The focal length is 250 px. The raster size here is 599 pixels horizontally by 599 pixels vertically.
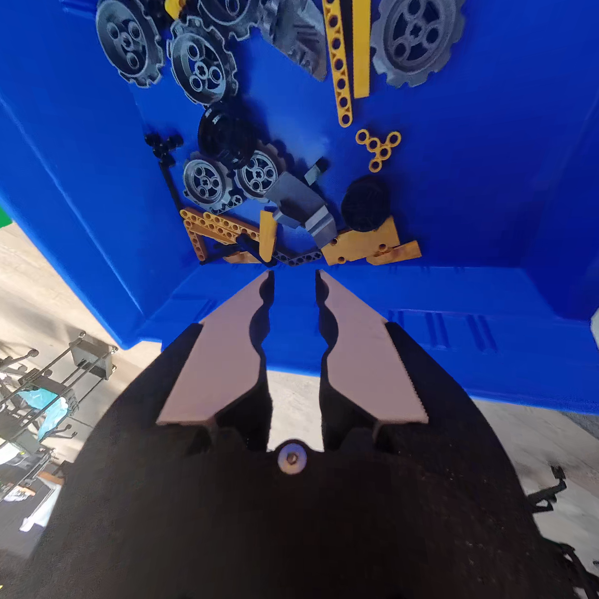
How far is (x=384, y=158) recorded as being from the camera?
0.500 ft

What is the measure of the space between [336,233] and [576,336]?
149mm

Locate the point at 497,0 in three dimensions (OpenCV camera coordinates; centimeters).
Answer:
(8.8, -13.3, 11.1)

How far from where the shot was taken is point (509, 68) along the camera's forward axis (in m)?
0.12

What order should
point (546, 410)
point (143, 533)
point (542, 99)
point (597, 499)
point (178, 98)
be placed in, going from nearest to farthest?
point (143, 533) → point (542, 99) → point (178, 98) → point (546, 410) → point (597, 499)

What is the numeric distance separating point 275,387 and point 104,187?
1.71 meters

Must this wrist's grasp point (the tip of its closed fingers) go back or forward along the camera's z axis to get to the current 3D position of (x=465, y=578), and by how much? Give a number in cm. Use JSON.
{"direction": "back", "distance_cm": 11.4}

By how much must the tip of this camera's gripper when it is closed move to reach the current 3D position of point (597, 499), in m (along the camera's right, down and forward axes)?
(1.897, 1.289, 1.448)

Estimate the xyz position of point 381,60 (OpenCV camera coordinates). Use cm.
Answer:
(4.1, -11.9, 12.5)

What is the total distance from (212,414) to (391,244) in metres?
0.17

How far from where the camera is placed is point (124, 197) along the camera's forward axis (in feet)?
0.56

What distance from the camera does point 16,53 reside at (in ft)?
0.39

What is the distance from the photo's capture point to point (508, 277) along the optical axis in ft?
0.57

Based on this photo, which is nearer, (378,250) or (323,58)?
(323,58)

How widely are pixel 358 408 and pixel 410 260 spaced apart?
16.0 centimetres

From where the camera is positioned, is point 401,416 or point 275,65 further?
point 275,65

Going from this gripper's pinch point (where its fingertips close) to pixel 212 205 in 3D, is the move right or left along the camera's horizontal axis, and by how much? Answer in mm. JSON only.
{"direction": "left", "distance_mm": 67}

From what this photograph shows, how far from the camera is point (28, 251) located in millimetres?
1413

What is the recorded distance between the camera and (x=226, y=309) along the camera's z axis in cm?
10.2

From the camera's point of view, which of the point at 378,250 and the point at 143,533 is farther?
the point at 378,250

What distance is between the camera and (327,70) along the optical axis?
140 millimetres

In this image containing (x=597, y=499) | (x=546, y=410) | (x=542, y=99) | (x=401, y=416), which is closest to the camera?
(x=401, y=416)

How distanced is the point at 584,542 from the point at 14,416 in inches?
163.04

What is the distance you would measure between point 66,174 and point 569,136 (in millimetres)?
271

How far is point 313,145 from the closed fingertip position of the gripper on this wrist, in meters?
0.09

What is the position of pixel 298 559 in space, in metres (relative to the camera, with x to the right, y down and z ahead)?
(0.000, 0.041, 0.040)

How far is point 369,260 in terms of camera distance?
0.659 ft
